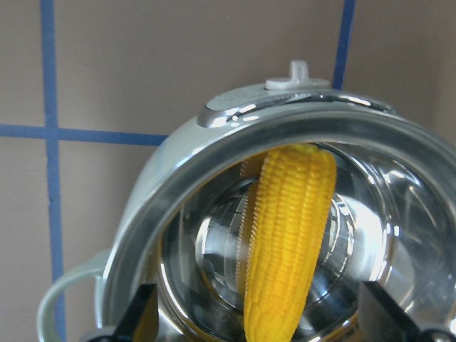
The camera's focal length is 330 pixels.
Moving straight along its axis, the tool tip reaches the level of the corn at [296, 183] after 2.2 inches.
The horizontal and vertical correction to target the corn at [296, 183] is 1.2 inches to the right and 1.8 inches up.
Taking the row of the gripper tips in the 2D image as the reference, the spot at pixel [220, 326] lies below it.
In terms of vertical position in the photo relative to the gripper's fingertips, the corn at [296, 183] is further up.
